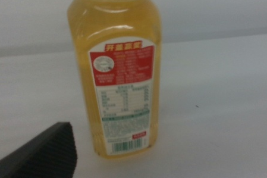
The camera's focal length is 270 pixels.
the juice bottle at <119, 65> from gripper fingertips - 3.2 in
